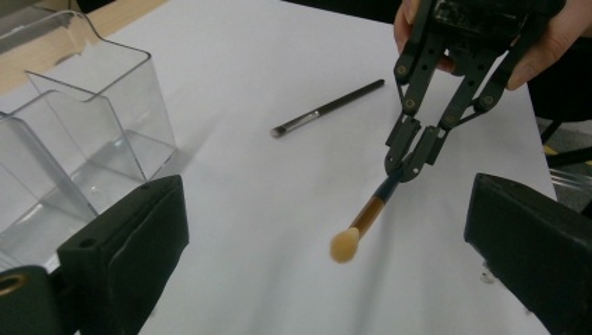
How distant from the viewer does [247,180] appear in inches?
9.49

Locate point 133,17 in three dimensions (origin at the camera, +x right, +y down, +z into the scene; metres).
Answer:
(-0.236, -0.217, 0.434)

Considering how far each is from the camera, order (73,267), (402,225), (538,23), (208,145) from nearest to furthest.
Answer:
(73,267) → (538,23) → (402,225) → (208,145)

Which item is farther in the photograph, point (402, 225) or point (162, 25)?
point (162, 25)

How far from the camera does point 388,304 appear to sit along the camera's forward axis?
0.189 meters

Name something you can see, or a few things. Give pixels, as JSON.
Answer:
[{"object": "makeup brush", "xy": [367, 215]}]

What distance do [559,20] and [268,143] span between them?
0.208 metres

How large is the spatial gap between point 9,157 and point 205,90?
19.8 cm

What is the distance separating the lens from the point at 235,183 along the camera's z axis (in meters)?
0.238

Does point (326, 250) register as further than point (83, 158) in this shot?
Yes

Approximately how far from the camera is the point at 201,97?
11.89 inches

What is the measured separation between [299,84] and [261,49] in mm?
81

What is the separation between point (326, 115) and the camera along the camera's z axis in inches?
11.91

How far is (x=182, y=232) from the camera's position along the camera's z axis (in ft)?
0.280

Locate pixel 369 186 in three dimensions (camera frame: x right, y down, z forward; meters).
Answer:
(0.060, 0.015, 0.250)

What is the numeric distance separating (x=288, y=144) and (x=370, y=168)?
7.5 cm

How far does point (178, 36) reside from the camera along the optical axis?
1.227 ft

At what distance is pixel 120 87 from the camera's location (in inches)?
6.84
